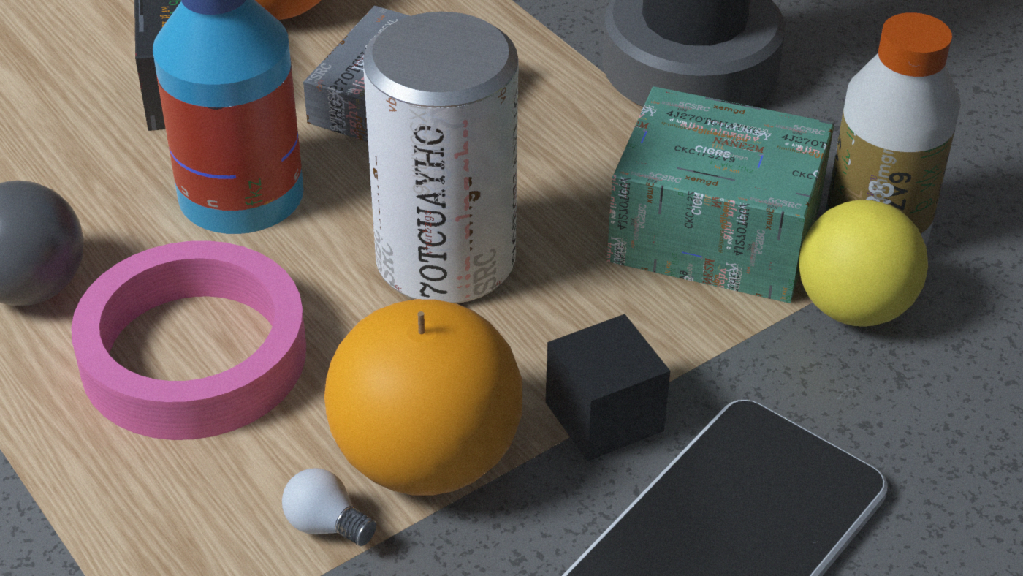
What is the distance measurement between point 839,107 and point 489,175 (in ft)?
0.807

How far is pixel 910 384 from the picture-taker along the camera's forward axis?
751 millimetres

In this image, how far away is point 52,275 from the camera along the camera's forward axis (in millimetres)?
756

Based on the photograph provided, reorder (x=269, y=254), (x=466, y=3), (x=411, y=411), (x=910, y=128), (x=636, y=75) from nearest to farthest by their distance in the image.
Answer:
(x=411, y=411)
(x=910, y=128)
(x=269, y=254)
(x=636, y=75)
(x=466, y=3)

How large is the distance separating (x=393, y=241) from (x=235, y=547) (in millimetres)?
160

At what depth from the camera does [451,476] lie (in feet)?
2.196

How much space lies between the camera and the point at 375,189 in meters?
0.756

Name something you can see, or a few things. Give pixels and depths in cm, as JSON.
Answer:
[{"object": "bottle", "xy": [899, 122], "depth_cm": 75.1}, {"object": "can", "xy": [443, 154], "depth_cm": 71.8}]

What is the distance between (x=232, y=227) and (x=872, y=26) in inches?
14.89

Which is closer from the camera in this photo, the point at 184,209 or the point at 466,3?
the point at 184,209

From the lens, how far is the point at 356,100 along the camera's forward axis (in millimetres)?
853

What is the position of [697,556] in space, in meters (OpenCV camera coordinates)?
(0.073, 0.106, 0.672)

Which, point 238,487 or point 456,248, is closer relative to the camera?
point 238,487

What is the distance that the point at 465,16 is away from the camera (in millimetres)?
740

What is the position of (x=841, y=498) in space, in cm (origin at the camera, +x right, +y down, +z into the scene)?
(13.5, 8.6, 69.4)

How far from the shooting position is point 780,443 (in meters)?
0.715

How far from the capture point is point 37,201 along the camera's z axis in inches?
29.65

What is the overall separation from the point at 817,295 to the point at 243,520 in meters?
0.269
